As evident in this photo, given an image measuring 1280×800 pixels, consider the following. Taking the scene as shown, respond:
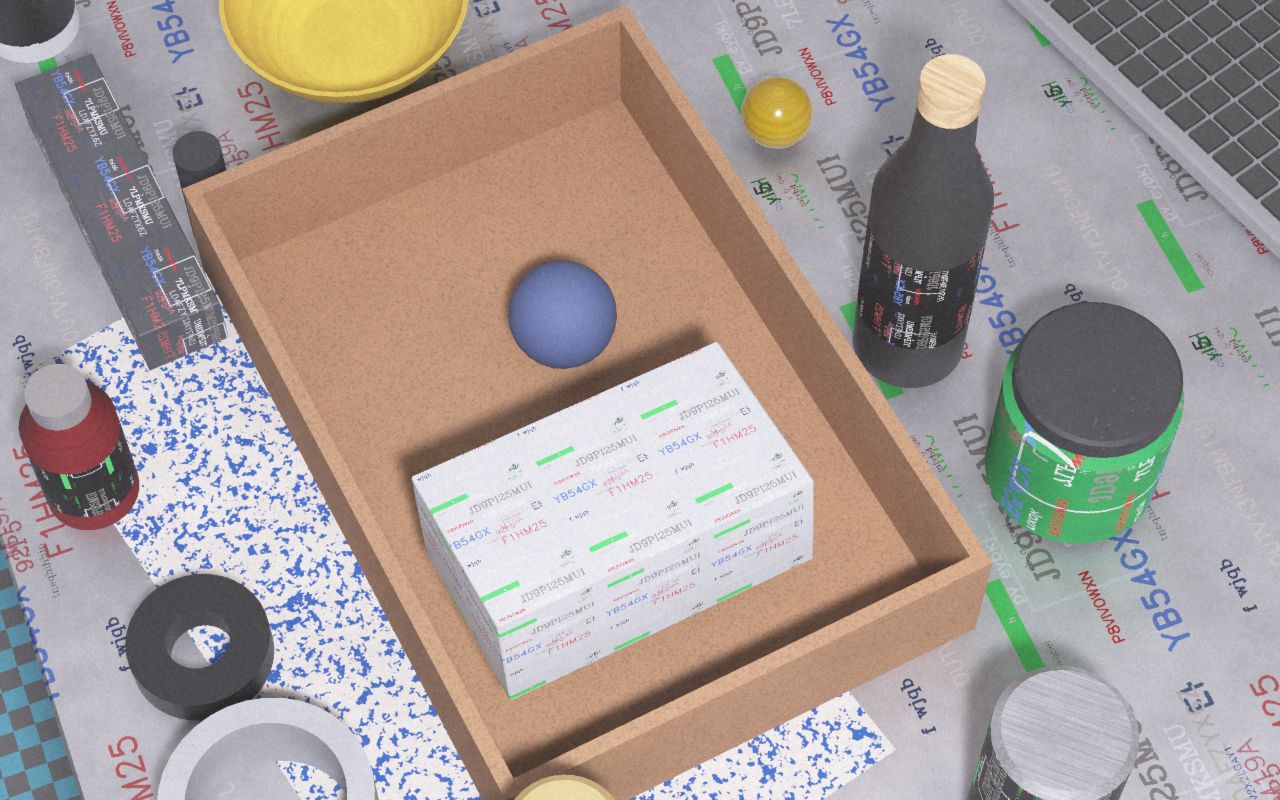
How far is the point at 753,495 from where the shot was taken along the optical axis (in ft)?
4.04

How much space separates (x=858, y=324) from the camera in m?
1.39

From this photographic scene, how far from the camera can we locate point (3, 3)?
1.46m

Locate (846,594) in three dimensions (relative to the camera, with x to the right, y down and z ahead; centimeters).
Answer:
(10.4, 9.8, 134.0)

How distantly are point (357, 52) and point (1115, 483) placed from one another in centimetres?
50.7

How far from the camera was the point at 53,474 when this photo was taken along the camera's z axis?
131.0 cm

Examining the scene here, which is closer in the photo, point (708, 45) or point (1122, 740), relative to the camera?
point (1122, 740)

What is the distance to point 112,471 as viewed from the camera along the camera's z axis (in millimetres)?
1326

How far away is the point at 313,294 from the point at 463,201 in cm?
9.9

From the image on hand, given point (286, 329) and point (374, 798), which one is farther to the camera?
point (286, 329)

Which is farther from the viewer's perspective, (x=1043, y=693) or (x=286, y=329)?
(x=286, y=329)

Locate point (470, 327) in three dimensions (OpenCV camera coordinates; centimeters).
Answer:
(-9.1, -3.9, 141.8)

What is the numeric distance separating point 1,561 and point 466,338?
1070 millimetres

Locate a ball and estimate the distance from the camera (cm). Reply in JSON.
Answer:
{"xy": [777, 112], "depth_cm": 144.9}

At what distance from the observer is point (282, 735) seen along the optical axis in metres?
1.27

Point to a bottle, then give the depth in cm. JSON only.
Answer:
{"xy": [926, 235], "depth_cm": 128.1}

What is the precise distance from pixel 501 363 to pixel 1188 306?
0.37 meters

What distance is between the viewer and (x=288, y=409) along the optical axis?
1351 millimetres

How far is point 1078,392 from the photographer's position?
1283mm
